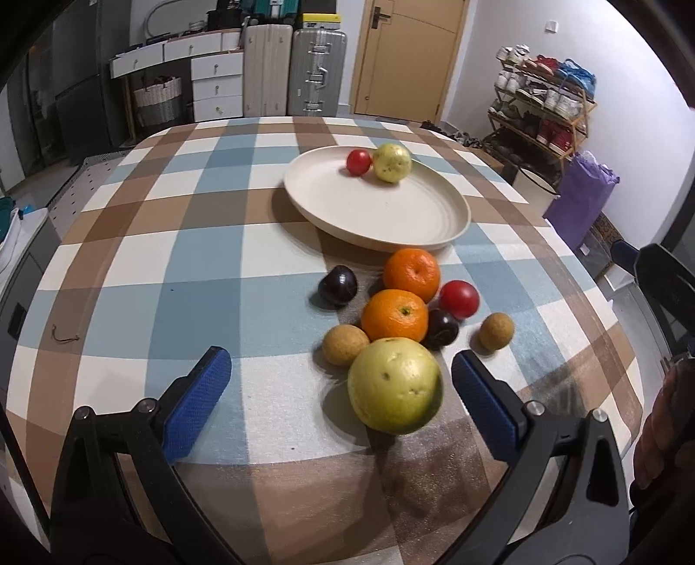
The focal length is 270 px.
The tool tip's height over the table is 3 cm.
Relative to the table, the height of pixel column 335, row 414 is 0 cm.
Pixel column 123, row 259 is 0 cm above the table.
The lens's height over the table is 15 cm.
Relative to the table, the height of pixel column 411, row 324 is 3 cm.
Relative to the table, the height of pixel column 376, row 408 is 4 cm.
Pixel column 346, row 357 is 2 cm above the table.
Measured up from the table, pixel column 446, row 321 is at 2 cm.
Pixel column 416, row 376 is 5 cm above the table.
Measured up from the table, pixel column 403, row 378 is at 5 cm.
